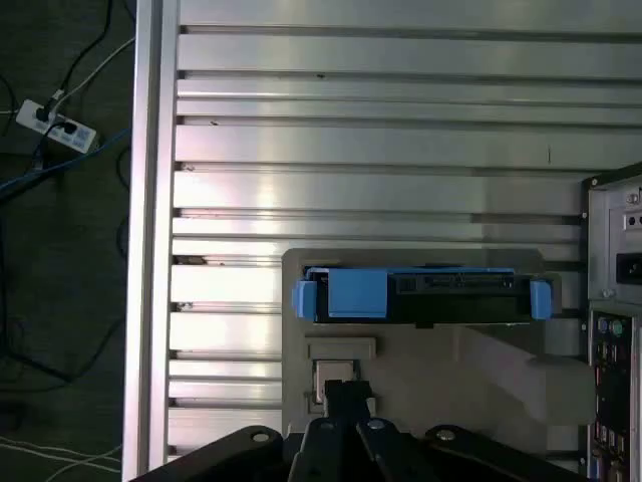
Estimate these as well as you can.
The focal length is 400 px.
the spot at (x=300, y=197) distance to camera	33.9 centimeters
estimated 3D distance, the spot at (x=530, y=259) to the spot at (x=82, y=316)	122.1 centimeters
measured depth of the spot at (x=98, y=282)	116.6 centimeters
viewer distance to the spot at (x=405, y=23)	34.5 centimeters
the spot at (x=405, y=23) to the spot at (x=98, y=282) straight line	113.6 centimeters
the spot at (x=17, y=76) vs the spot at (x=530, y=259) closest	The spot at (x=530, y=259)
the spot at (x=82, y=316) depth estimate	116.2 centimeters
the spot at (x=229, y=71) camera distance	34.5 centimeters
